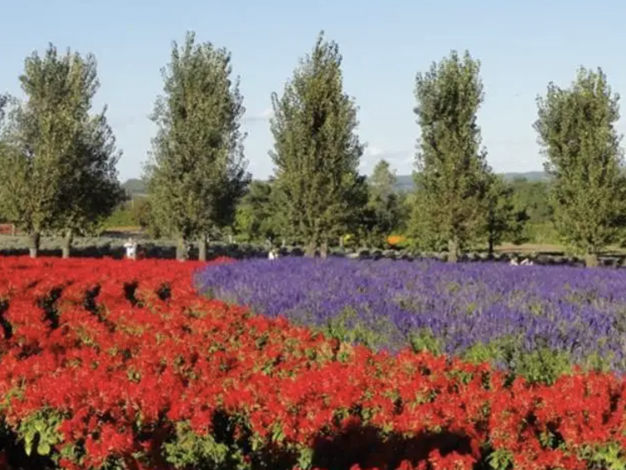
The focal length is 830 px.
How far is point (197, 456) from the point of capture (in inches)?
208

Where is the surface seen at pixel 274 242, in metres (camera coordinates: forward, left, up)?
(58.02, 2.67, -0.49)

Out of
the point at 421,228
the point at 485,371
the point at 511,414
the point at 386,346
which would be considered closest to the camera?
the point at 511,414

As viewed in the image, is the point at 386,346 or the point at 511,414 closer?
the point at 511,414

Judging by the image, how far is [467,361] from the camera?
7.61m

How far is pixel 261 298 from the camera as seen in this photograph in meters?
11.6

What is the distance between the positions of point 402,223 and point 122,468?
198 feet

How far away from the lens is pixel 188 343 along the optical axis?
28.5 feet

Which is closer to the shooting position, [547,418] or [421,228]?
[547,418]

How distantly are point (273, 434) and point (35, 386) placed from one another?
1.97 m

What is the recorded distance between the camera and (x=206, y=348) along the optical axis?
859cm

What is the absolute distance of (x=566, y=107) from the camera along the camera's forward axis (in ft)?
112

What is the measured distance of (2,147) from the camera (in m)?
31.5

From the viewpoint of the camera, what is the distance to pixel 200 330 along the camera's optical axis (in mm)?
9597

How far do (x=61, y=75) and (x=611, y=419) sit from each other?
30.8m

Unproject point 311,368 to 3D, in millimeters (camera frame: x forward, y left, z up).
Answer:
(7560, 16, -1221)

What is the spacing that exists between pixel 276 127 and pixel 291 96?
136 centimetres

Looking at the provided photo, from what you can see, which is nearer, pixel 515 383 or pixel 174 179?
pixel 515 383

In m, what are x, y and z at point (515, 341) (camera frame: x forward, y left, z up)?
(7.67, -1.87, -0.98)

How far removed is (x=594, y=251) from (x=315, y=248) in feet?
35.1

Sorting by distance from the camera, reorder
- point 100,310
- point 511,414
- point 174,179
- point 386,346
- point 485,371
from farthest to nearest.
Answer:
point 174,179 → point 100,310 → point 386,346 → point 485,371 → point 511,414

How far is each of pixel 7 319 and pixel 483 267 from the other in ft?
28.8

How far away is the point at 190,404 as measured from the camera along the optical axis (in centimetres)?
571
